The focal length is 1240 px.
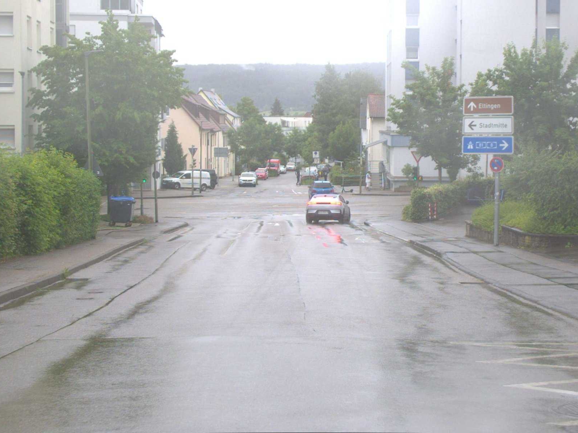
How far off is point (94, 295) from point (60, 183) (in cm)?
1155

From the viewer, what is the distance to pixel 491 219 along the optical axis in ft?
125

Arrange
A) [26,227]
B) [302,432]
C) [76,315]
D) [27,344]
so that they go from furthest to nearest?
[26,227] → [76,315] → [27,344] → [302,432]

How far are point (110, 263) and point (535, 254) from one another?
1019 centimetres

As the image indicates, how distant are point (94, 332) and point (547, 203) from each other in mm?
25383

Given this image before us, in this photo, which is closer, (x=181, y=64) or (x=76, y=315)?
(x=76, y=315)

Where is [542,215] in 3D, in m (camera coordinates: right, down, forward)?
(6.84, -0.03, 33.36)

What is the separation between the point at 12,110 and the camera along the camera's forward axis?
60.1 metres

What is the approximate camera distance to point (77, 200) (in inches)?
1343

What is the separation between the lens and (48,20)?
64.6 metres

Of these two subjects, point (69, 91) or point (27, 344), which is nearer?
point (27, 344)

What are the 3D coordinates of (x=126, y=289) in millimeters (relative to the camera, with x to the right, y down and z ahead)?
(-2751, 1242, 21067)

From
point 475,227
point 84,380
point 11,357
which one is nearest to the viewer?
point 84,380

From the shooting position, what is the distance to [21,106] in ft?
197

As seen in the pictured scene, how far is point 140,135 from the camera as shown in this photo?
218 feet

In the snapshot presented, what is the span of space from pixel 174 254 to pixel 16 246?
5.89 metres

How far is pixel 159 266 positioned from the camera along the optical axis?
90.5 ft

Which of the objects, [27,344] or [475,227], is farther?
[475,227]

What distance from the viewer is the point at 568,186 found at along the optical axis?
31502 millimetres

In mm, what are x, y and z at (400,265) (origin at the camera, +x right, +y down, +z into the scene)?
(3105, 1355, 34459)

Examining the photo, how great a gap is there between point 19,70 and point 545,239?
35582mm

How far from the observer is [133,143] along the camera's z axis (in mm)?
58858

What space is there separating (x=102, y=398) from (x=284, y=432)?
211 cm
